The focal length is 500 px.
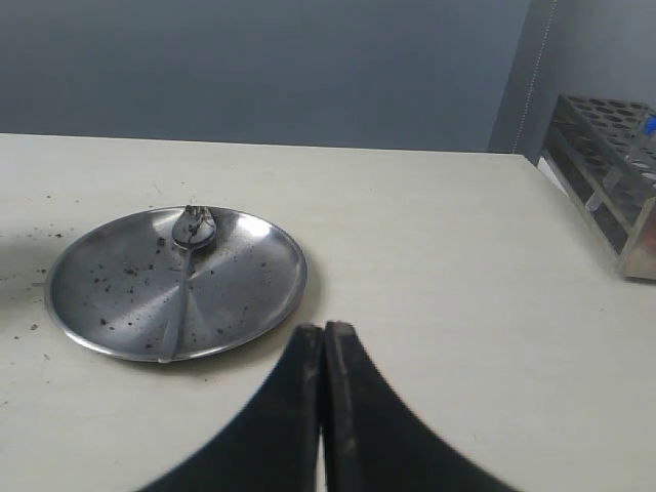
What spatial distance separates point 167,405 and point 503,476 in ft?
0.686

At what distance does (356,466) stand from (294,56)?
925 mm

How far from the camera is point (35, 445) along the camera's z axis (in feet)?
0.957

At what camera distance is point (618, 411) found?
0.347 m

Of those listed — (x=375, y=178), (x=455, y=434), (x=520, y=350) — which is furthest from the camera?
(x=375, y=178)

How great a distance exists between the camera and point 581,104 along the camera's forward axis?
63.6cm

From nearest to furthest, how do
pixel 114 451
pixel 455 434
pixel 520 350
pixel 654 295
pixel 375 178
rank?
pixel 114 451 → pixel 455 434 → pixel 520 350 → pixel 654 295 → pixel 375 178

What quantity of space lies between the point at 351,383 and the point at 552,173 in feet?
2.142

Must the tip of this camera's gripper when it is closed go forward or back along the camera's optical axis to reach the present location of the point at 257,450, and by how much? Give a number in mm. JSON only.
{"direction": "back", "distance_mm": 52}

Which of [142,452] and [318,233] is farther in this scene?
[318,233]

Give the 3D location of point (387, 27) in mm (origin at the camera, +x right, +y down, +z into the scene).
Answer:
(110, -354, 910)

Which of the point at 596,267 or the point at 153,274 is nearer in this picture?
the point at 153,274

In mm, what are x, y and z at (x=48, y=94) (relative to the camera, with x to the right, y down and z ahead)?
(-499, -234, 916)

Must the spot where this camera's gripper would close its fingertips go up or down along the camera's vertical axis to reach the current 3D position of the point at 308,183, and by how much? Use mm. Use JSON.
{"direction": "up", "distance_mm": 80}

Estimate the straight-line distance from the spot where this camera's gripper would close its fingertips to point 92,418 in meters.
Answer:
0.252

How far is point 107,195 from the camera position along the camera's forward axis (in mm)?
537

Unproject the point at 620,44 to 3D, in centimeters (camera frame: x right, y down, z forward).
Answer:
(45.5, -27.9, 78.9)

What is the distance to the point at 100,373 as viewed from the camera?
0.339m

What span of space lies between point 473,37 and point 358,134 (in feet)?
0.896

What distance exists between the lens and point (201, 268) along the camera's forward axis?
438 mm

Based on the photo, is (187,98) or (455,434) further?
(187,98)

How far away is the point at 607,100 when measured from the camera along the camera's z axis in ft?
2.142

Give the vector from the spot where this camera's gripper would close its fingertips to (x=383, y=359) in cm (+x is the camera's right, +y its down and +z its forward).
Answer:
(4.2, 6.6, 25.0)

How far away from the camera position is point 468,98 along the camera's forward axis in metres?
0.989

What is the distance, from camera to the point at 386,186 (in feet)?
1.983

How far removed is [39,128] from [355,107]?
1.935 ft

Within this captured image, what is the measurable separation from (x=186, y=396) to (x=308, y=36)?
0.734 metres
